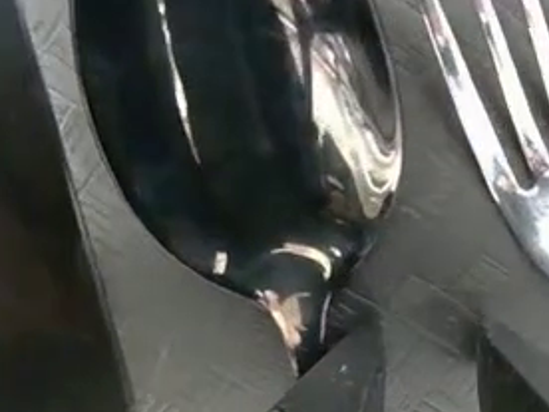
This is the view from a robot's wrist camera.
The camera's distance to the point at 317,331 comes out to ten centimetres.
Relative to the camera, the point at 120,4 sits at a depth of nine centimetres.
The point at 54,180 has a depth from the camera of eleven centimetres.
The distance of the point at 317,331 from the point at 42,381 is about four centimetres.
